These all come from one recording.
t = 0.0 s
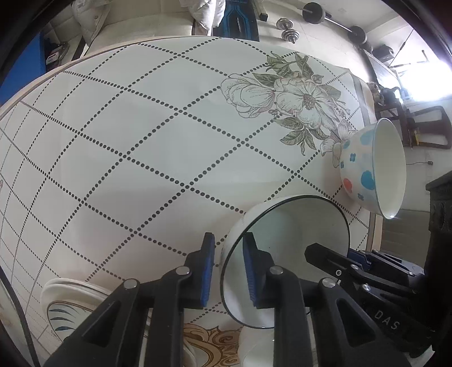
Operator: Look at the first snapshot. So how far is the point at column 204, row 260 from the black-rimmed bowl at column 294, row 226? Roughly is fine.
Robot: Around 0.10 metres.
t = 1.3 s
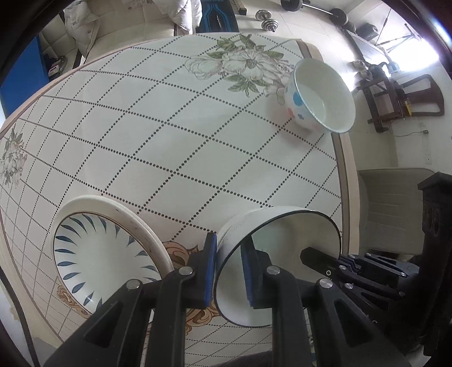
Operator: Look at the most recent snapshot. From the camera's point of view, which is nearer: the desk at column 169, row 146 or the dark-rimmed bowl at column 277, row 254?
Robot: The dark-rimmed bowl.
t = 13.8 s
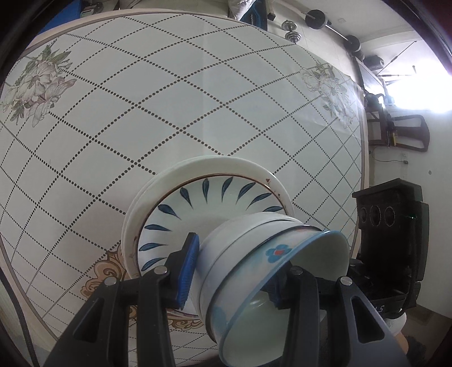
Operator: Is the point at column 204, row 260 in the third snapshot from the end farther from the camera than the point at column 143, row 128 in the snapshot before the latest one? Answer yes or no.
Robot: No.
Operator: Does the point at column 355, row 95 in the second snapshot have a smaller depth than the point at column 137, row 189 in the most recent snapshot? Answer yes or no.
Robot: No.
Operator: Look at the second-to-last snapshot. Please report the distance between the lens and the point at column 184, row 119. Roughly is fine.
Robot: Around 0.20 metres.
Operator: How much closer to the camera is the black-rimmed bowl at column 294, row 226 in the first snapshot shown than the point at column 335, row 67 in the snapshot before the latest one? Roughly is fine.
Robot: 0.88 metres.
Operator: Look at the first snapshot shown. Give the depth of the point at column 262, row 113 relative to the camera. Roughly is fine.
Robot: Around 0.15 metres.
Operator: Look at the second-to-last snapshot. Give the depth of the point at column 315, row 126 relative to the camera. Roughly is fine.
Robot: Around 0.18 metres.
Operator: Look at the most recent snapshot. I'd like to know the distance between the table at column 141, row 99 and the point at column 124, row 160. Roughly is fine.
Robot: Around 0.07 metres.
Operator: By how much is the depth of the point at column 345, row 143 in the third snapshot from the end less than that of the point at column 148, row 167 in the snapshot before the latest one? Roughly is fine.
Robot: 0.04 metres.
